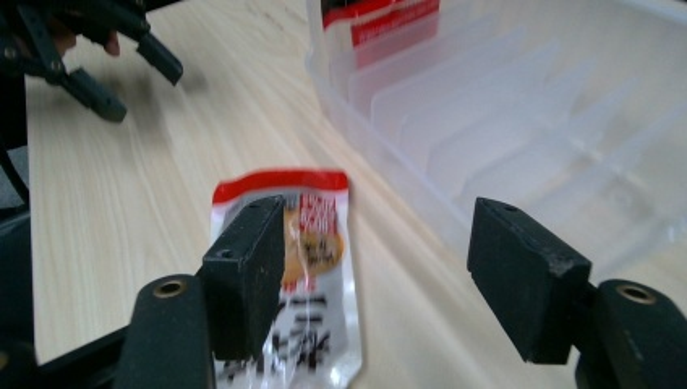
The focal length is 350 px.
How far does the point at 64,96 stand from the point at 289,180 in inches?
11.34

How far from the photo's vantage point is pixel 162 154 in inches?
11.20

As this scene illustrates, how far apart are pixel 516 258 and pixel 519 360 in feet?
0.405

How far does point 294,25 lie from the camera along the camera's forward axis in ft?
1.280

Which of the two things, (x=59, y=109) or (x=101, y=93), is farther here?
(x=59, y=109)

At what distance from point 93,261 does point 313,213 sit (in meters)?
0.150

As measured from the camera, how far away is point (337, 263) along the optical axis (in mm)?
199

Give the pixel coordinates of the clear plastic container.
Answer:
[519, 122]

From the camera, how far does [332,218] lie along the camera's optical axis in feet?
0.712

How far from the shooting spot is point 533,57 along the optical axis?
0.219 m

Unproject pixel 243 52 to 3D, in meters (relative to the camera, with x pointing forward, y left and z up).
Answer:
(0.367, 0.104, 0.148)

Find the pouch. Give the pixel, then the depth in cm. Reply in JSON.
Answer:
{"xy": [303, 274], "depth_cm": 18.8}

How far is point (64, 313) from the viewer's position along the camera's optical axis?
0.208 m

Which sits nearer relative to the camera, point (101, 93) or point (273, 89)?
point (101, 93)

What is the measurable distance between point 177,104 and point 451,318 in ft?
0.959

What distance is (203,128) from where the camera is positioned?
299 mm

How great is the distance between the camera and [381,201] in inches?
9.23

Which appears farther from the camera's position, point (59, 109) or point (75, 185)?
point (59, 109)

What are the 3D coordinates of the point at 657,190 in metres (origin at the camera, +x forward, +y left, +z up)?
(0.216, -0.194, 0.002)
